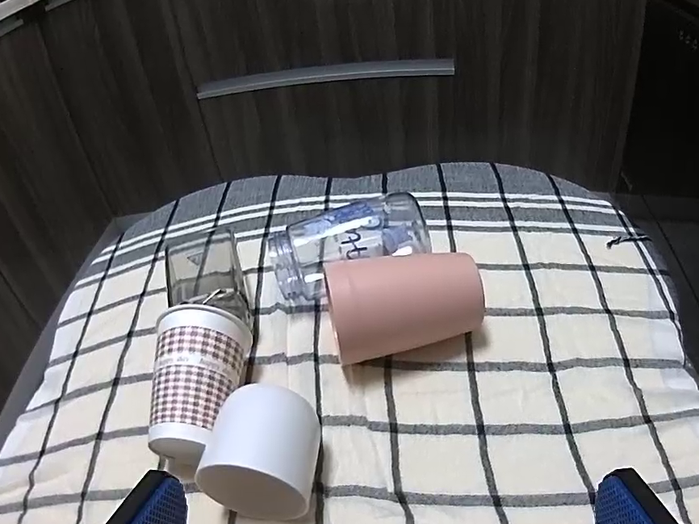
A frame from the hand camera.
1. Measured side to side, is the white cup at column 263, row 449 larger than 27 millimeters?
yes
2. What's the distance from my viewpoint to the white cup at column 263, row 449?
That's 260 millimeters.
